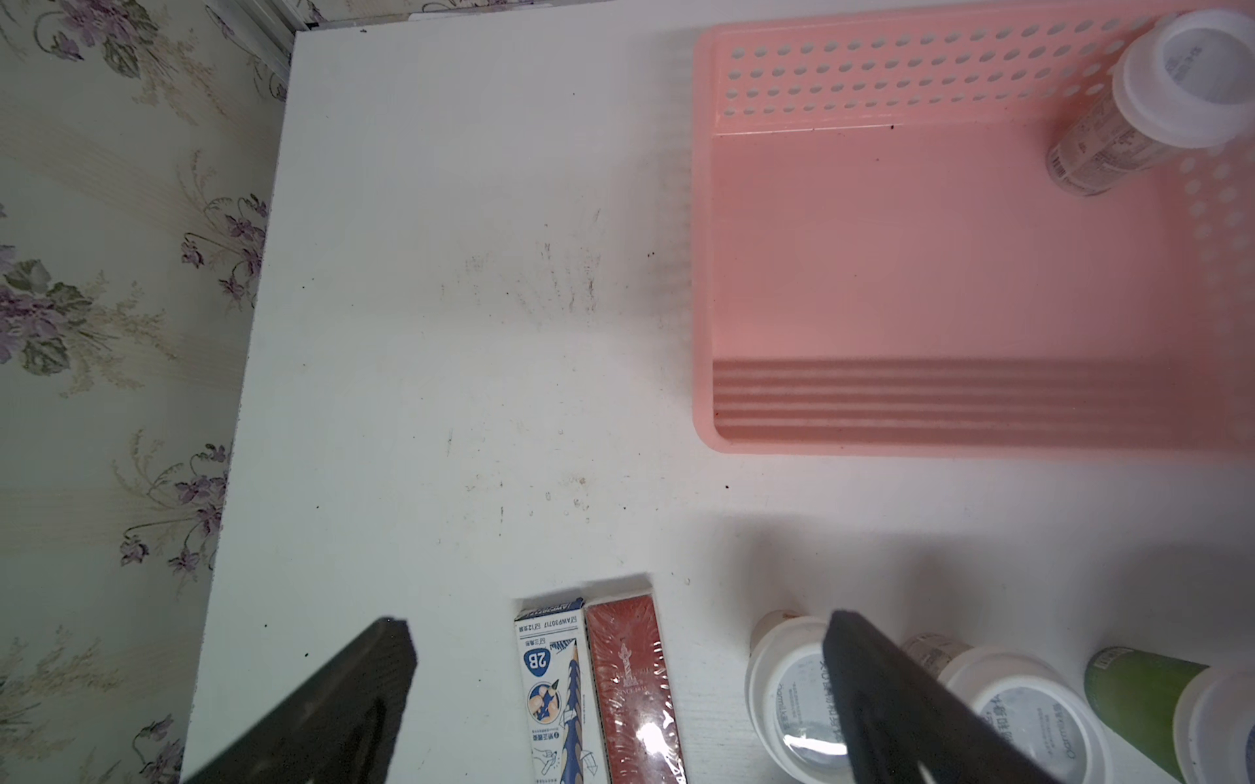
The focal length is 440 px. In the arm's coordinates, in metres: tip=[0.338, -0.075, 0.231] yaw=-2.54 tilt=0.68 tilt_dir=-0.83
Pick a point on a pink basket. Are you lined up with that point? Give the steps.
Pink basket: at (935, 306)
Spot straight below the gripper: (653, 531)
Offset right in the picture ~ 0.202 m
Offset up in the picture ~ 0.146 m
Picture right, in the arm's axes = (cos(yaw), sin(yaw)) = (cos(-2.54), sin(-2.54)) = (-0.824, -0.566)
Picture up, in the arm's axes = (-sin(yaw), cos(yaw)) = (0.566, -0.824)
Move = offset right * picture right + offset up * picture up = 0.202 * (-0.824, -0.566) + 0.146 * (0.566, -0.824) = (-0.084, -0.235) m
New position = tip + move = (0.338, -0.075) + (-0.084, -0.235) = (0.254, -0.310) m
Distance to move = sqrt((-0.084)**2 + (-0.235)**2) = 0.250 m
Lined up (within 0.02 m)? 0.250 >= 0.02, so no
